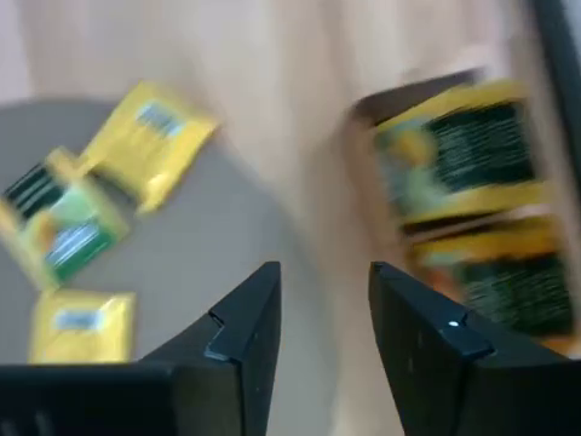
**Alignment check: must the yellow tea packet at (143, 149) move left or right in the picture to be in line with the fixed gripper?**
right

**Would the fingertips stop short of being level with the yellow tea packet if the gripper moved 0.1 m the way it points? Yes or no?**
Yes.

**Horizontally, is the barcode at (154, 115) to the left or right of the gripper in the frame?**
left

**Is 0.1 m of forward travel too little to carry the fingertips to the point where they line up with the barcode? Yes or no?**
Yes.

